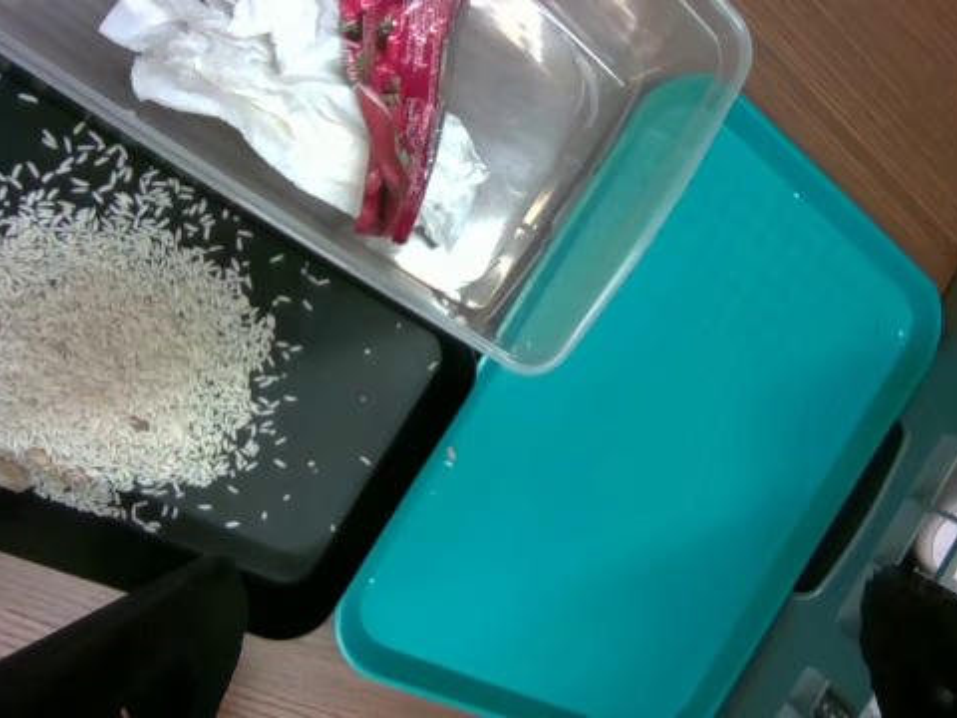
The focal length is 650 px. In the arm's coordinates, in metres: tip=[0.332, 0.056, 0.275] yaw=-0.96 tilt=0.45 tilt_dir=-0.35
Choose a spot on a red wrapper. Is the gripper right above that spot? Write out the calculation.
Red wrapper: at (391, 28)
Spot straight below the gripper: (366, 323)
Error right in the image ≈ 0.012 m
Error up in the image ≈ 0.138 m
Image right, in the arm's axes = (cos(yaw), sin(yaw)) = (cos(-0.96), sin(-0.96)) = (0.574, -0.819)
Image up, in the arm's axes = (-sin(yaw), cos(yaw)) = (0.819, 0.574)
Move = error right · image right + error up · image up = 0.012 · (0.574, -0.819) + 0.138 · (0.819, 0.574) = (0.120, 0.069) m
New position = tip + move = (0.332, 0.056) + (0.120, 0.069) = (0.452, 0.125) m
Distance to move = √(0.120² + 0.069²) = 0.138 m
Lined up (within 0.02 m)? 0.138 ≥ 0.02, so no
